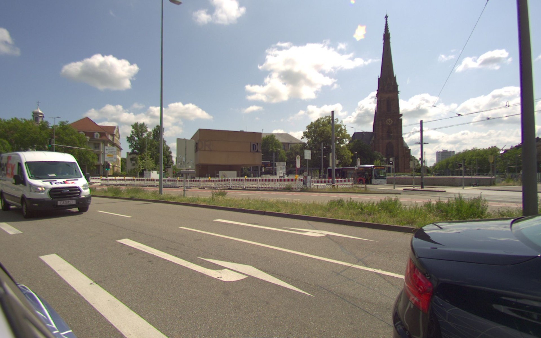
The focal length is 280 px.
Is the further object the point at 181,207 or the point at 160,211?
the point at 181,207

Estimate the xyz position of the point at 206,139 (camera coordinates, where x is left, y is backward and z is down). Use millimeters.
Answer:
(8215, -38488, -3867)

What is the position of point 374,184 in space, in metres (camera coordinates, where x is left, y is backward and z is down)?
(-15.47, -40.24, 2.25)

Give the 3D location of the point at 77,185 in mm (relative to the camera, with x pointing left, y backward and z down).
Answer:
(7288, -10856, 646)

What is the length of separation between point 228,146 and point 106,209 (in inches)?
1096

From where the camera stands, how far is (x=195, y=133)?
40.8 meters

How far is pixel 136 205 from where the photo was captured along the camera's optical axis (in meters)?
13.4

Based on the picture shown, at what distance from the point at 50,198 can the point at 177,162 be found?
6.01 meters

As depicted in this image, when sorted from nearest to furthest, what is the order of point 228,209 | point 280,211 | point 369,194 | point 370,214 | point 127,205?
point 370,214, point 280,211, point 228,209, point 127,205, point 369,194

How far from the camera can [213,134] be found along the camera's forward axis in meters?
38.8

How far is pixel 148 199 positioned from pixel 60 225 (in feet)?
23.1

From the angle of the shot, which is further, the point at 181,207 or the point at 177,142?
the point at 177,142

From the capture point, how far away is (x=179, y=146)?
15113 mm

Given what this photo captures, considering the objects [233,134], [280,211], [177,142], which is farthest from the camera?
[233,134]

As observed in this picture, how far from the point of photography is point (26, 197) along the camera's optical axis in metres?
9.82

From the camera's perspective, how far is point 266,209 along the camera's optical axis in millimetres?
9827

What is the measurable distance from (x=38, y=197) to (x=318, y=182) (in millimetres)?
20154

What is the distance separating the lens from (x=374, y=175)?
40.3 metres

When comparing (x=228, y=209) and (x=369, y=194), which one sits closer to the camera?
(x=228, y=209)

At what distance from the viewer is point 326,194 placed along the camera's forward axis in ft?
67.1

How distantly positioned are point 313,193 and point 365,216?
1357 centimetres

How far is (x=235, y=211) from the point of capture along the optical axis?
10428mm

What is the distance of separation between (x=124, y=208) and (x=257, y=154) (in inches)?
1162
